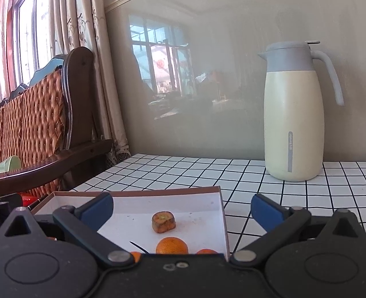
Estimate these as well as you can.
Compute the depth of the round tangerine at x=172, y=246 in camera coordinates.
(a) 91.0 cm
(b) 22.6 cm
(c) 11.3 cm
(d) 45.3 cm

(b)

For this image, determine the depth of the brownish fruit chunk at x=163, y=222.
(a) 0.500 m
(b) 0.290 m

(b)

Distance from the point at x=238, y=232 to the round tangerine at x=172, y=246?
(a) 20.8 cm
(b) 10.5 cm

(b)

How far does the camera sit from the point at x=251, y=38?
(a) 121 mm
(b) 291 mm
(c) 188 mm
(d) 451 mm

(d)

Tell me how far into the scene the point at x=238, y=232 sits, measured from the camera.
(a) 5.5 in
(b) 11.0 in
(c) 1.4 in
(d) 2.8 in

(b)

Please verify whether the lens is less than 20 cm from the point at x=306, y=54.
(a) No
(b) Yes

(a)

